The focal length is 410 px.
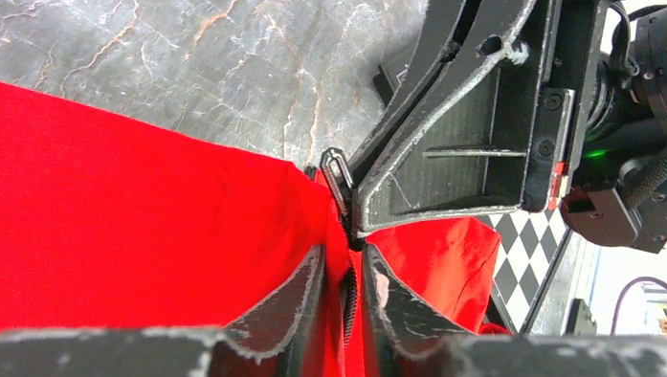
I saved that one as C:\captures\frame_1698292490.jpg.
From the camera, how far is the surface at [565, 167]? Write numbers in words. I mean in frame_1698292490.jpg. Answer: seventeen centimetres
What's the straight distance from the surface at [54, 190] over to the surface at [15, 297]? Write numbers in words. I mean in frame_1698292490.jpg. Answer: five centimetres
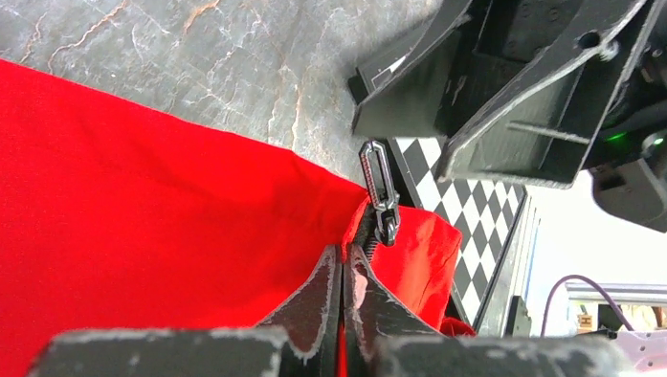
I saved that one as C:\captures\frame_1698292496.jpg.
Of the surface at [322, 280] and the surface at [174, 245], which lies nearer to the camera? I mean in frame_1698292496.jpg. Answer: the surface at [322, 280]
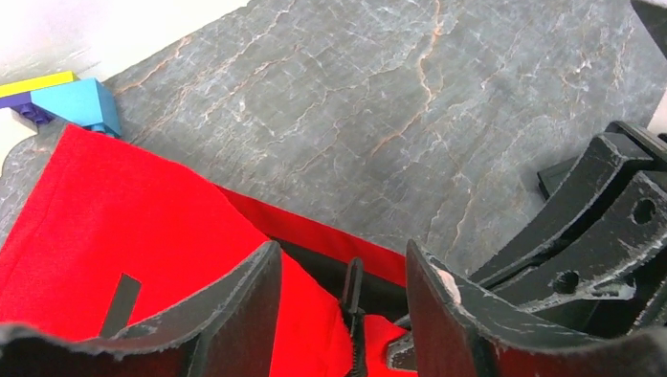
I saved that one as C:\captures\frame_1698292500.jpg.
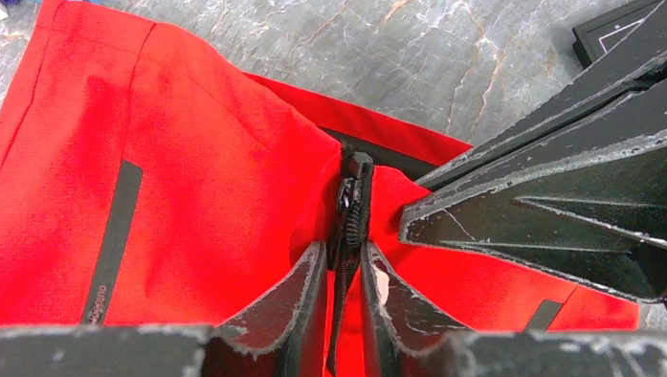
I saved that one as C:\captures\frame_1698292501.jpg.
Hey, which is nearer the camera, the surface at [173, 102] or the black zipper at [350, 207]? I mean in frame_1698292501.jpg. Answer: the black zipper at [350, 207]
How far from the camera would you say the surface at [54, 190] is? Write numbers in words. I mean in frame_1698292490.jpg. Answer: nineteen centimetres
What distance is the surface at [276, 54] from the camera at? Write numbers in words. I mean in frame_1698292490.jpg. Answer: twenty-nine centimetres
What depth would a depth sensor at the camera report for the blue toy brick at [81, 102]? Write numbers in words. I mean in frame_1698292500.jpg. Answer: thirty-two centimetres
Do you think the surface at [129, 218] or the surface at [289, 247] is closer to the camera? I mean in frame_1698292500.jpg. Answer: the surface at [129, 218]
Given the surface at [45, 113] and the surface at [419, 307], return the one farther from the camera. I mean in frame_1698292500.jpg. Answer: the surface at [45, 113]
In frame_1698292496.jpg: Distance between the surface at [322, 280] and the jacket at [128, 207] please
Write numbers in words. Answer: fourteen centimetres
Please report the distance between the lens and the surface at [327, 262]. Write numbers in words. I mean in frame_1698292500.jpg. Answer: thirty-three centimetres
